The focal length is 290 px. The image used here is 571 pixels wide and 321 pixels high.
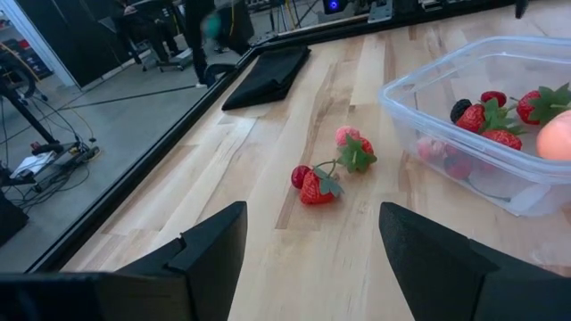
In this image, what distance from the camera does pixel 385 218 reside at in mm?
101

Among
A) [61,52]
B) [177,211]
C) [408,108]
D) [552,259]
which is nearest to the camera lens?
[552,259]

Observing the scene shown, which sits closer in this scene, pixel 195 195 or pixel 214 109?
pixel 195 195

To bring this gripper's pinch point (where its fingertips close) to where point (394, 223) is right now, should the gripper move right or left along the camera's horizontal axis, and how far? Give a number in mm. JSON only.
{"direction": "right", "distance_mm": 24}

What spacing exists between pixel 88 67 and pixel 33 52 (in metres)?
0.640

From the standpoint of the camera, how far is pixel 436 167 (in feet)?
0.888

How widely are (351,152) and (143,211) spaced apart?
0.858 feet

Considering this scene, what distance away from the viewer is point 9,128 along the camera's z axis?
372.6cm

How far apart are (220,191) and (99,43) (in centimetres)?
513.2

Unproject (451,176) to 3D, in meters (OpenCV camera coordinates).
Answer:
(0.147, 0.012, 0.259)

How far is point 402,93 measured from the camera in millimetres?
290

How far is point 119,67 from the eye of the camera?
461.8 centimetres

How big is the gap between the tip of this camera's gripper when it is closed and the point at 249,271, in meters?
0.160

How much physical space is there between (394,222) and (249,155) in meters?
0.311

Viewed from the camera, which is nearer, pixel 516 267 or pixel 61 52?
pixel 516 267

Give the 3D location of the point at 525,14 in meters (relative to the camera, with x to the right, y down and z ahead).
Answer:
(0.426, -0.268, 0.514)

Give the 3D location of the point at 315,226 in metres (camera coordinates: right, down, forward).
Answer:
(0.025, 0.057, 0.265)

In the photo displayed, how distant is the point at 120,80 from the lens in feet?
14.322

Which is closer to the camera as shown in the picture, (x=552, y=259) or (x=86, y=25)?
(x=552, y=259)

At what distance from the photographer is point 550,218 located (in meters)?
0.211

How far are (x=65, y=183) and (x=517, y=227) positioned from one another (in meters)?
2.988

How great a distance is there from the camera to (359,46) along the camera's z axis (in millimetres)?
606

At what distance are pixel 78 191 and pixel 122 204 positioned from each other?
2353 millimetres

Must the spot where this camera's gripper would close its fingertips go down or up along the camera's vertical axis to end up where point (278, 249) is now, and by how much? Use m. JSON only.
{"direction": "down", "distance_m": 0.057}

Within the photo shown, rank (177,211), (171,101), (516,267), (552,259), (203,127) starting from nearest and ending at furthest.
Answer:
(516,267), (552,259), (177,211), (203,127), (171,101)

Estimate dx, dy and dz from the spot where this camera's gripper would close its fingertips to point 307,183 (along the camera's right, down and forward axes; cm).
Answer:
(0.9, 0.0, 17.4)

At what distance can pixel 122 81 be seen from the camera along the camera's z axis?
168.82 inches
